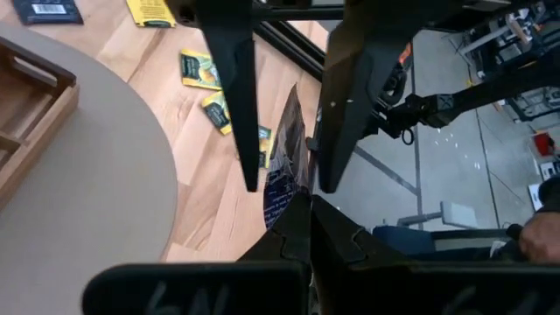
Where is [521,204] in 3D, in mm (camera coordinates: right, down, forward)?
(3406, 632, 3996)

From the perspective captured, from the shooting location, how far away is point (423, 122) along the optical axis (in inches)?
26.75

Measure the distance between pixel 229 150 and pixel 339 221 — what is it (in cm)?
39.5

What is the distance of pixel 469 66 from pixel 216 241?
5223 mm

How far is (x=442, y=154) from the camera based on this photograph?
294.8 centimetres

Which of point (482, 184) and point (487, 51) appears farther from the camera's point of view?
point (487, 51)

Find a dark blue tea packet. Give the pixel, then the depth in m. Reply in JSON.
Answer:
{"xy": [284, 171], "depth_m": 0.128}

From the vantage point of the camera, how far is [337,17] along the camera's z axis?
0.52 metres

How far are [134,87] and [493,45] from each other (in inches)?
216.36

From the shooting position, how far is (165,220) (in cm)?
36.8

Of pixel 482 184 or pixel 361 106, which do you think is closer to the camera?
pixel 361 106

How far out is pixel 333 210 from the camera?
0.09 meters

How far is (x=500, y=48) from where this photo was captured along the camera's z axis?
4.27 metres

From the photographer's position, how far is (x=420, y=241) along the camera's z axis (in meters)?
1.27

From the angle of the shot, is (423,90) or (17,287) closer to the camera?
(17,287)

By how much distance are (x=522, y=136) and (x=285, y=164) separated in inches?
270.18

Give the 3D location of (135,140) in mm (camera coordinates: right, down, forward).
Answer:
(-195, -26, 374)

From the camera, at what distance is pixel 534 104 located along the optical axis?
464.2 centimetres
